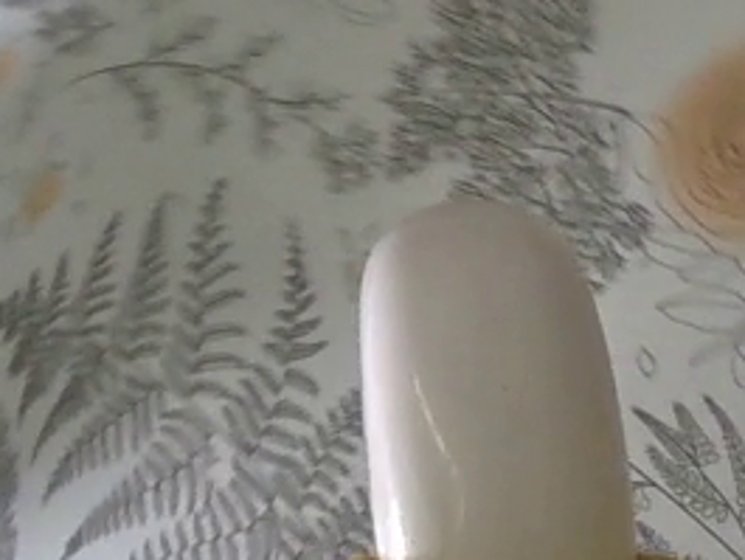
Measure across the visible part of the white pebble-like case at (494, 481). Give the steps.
True span ≈ 1.9 cm
Edges: (372, 492), (624, 471)
Span in the image = √((624 − 372)² + (492 − 471)²) = 253 px
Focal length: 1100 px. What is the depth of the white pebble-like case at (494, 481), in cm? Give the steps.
Depth = focal length × true span ÷ span in the image = 1100 × 1.9 ÷ 253 = 8.3 cm
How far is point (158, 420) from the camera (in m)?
0.27
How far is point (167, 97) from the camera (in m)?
0.30
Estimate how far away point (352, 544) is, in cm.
22.6
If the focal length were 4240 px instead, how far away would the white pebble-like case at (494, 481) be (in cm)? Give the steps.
Depth = focal length × true span ÷ span in the image = 4240 × 1.9 ÷ 253 = 31.8 cm
